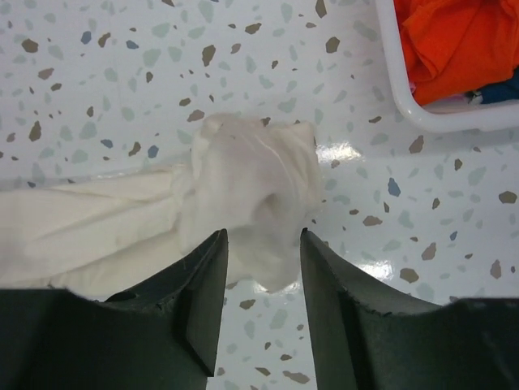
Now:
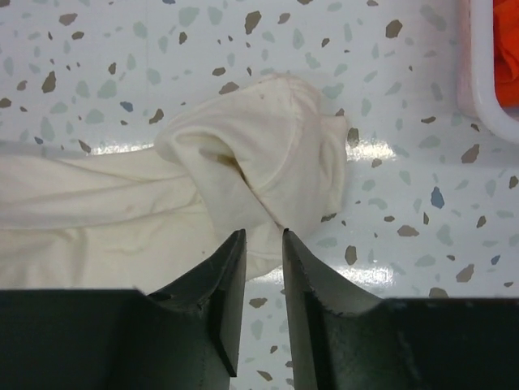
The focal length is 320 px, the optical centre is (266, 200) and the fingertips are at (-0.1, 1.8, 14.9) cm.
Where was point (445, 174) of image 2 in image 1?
[397, 165]
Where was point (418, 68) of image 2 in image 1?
[358, 76]
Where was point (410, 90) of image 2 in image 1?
[355, 96]
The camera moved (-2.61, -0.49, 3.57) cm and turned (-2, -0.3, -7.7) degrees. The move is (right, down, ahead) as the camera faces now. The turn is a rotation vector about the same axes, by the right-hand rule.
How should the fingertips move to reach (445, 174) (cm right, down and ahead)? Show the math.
Same point in image 1: (397, 165)
Lens distortion: small
With the camera's turn undone = (397, 165) rotated by (2, 0.3, 7.7) degrees = (404, 172)
Disparity in x = 404 − 445 = -41 px
Pixels from centre = 404 − 266 = 138 px
Depth = (focal length × move right − pixels from centre × move ahead) / disparity = (320 × (-2.61) − 138 × 3.57) / (-41) = (-835.2 − 492.66) / (-41) = -1327.86 / (-41) = 32.4 cm
Right of the camera ≈ 18.4 cm
Down from the camera ≈ -2.6 cm
From the fingertips = (right, down, depth) − fingertips = (18.4, -2.6, 32.4) − (-0.1, 1.8, 14.9) = (18.5, -4.4, 17.5) cm
Would the fingertips close on that exact spot? no
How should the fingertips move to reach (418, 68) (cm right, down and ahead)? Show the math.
Same point in image 1: (358, 76)
Lens distortion: small
With the camera's turn undone = (358, 76) rotated by (2, 0.3, 7.7) degrees = (378, 77)
Disparity in x = 378 − 418 = -40 px
Pixels from centre = 378 − 266 = 112 px
Depth = (focal length × move right − pixels from centre × move ahead) / disparity = (320 × (-2.61) − 112 × 3.57) / (-40) = (-835.2 − 399.84) / (-40) = -1235.04 / (-40) = 30.9 cm
Right of the camera ≈ 14.9 cm
Down from the camera ≈ -12.9 cm
From the fingertips = (right, down, depth) − fingertips = (14.9, -12.9, 30.9) − (-0.1, 1.8, 14.9) = (15.0, -14.7, 16.0) cm
Would the fingertips close on that exact spot? no
